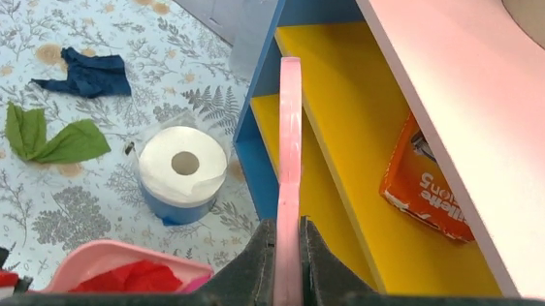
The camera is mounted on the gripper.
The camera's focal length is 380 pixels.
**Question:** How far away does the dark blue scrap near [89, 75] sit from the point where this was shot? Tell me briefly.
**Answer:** It's roughly 59.1 cm from the lens.

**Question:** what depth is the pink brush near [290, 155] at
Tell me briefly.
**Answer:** Maybe 16.2 cm.

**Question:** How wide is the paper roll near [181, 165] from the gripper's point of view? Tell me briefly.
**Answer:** Around 10.6 cm, I'd say.

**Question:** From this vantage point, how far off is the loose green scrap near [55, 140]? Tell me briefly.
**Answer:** It's about 53.7 cm away.

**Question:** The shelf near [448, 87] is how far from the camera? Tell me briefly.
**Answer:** About 24.9 cm.

